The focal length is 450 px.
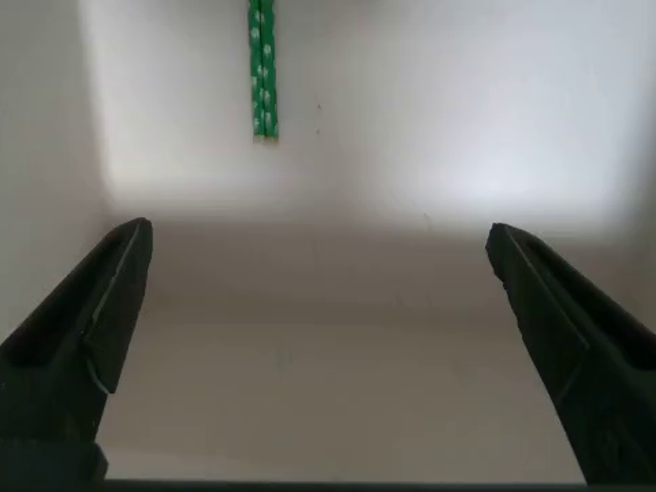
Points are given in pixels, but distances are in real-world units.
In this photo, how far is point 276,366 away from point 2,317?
0.135m

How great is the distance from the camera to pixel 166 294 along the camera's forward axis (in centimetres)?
30.6

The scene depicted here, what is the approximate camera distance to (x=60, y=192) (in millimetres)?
218

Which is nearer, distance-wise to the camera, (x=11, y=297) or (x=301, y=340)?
(x=11, y=297)

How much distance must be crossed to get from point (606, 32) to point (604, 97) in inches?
1.33

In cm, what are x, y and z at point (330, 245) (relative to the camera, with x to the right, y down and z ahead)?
(0.1, 0.0, 29.4)

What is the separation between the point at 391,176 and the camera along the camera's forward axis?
0.904 feet

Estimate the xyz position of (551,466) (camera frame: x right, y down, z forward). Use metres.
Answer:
(0.094, 0.094, 0.197)

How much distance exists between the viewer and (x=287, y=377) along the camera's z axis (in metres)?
0.239

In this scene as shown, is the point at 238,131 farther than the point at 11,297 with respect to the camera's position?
Yes

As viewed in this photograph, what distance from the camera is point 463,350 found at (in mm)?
271

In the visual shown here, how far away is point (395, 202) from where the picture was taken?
0.282 m

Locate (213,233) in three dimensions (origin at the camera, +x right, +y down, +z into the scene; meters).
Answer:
(-0.076, -0.009, 0.290)

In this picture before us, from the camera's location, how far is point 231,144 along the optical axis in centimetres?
26.6

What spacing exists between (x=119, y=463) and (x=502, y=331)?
0.743 ft

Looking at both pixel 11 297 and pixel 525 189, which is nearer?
pixel 11 297

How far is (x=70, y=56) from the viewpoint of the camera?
0.217 meters

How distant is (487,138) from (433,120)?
0.033 m

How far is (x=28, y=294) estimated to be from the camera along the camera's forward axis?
0.643ft

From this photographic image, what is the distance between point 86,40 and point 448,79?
200mm

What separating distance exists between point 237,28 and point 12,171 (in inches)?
5.33
